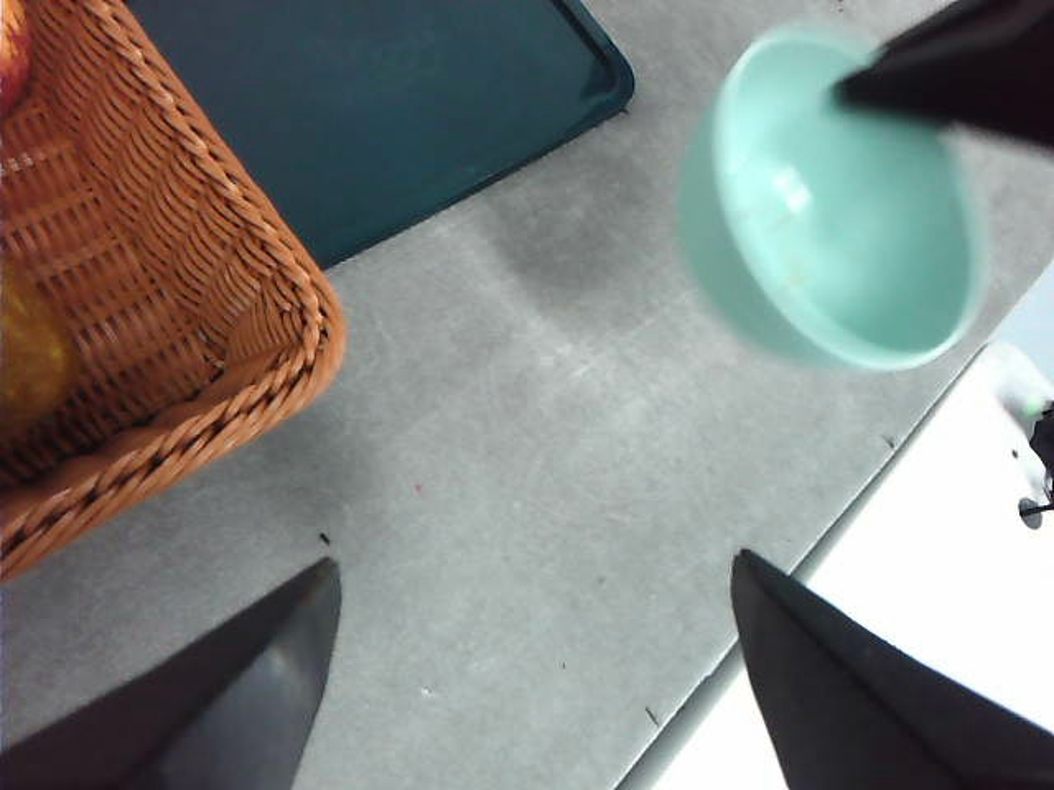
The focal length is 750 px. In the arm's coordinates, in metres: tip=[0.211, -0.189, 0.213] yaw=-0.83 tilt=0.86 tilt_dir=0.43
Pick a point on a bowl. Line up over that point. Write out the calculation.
Bowl: at (832, 198)
Going straight down, the gripper lands at: (375, 678)
Gap right in the picture ≈ 0.145 m
Gap up in the picture ≈ 0.171 m
Picture right, in the arm's axes = (cos(yaw), sin(yaw)) = (cos(-0.83), sin(-0.83)) = (0.675, -0.738)
Picture up, in the arm's axes = (-sin(yaw), cos(yaw)) = (0.738, 0.675)
Move = gap right · picture right + gap up · picture up = 0.145 · (0.675, -0.738) + 0.171 · (0.738, 0.675) = (0.224, 0.008) m
Goal = tip + move = (0.211, -0.189) + (0.224, 0.008) = (0.435, -0.181) m
Length of the move = √(0.224² + 0.008²) = 0.224 m
Lined up before the move (within 0.02 m)? 0.224 ≥ 0.02, so no
